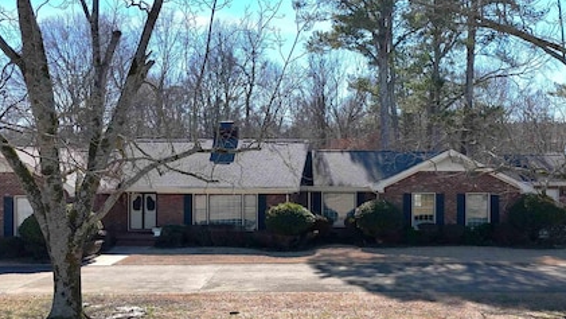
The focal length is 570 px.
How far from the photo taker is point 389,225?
769 inches

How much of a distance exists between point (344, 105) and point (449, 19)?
1269 inches

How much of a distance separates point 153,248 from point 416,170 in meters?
9.86

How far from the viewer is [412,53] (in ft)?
90.5

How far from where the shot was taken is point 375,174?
74.8 ft

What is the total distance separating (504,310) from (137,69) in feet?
23.9

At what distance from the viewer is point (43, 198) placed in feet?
28.6

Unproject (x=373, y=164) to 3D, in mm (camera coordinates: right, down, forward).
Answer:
(3833, 230, 24003)

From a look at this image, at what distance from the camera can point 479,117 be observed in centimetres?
2286

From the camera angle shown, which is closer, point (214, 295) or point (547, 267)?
point (214, 295)

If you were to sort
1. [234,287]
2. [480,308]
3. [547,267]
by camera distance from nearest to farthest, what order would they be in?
[480,308] < [234,287] < [547,267]

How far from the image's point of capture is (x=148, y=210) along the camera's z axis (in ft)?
72.6

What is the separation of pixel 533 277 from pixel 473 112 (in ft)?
41.4

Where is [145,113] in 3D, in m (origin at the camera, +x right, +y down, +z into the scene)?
(-2.78, -0.93, 11.85)

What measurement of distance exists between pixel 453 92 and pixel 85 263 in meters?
19.3

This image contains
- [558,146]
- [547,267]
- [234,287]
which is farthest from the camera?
[558,146]

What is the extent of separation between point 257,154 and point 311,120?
1907cm

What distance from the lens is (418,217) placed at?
21419 millimetres

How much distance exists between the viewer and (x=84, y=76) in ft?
29.8

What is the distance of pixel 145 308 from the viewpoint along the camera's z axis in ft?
32.8

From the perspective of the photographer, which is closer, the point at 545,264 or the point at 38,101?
the point at 38,101

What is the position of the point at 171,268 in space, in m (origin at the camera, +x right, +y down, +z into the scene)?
(-2.98, 2.92, 15.49)

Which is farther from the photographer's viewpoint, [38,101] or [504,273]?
[504,273]
